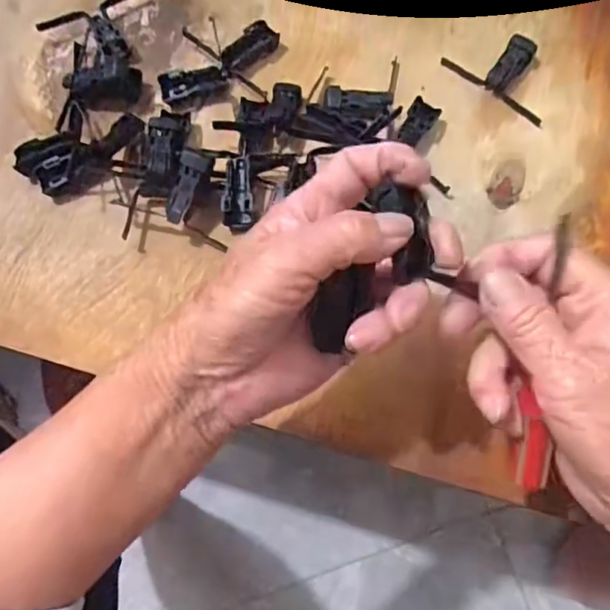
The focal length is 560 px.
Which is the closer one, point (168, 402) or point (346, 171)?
point (168, 402)

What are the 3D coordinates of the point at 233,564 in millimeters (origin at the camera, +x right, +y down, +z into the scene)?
(-83, 299, 641)

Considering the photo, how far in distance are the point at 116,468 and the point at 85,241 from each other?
0.671ft

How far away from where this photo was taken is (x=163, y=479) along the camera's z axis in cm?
22.8

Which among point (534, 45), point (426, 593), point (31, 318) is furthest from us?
point (426, 593)

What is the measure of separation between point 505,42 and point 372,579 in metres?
0.56

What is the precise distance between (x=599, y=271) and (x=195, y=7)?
36.4 centimetres

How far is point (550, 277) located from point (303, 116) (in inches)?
8.80

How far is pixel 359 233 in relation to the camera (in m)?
0.21

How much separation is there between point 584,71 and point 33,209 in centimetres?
40.3

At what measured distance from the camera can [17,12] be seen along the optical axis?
43.0 centimetres

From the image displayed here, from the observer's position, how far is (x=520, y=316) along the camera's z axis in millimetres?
223

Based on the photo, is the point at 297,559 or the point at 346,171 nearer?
the point at 346,171

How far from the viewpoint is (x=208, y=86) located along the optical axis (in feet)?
1.31

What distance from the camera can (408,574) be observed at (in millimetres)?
644

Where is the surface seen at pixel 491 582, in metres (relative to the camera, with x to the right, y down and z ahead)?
(0.216, 0.322, 0.645)

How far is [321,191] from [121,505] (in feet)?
0.50

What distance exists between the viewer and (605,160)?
0.39 metres

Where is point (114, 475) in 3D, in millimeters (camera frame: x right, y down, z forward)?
(-75, 67, 217)

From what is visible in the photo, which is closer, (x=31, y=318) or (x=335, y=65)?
(x=31, y=318)

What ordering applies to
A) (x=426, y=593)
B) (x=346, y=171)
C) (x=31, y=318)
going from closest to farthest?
(x=346, y=171) < (x=31, y=318) < (x=426, y=593)

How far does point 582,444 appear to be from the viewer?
0.688 ft

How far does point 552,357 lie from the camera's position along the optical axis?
0.21m
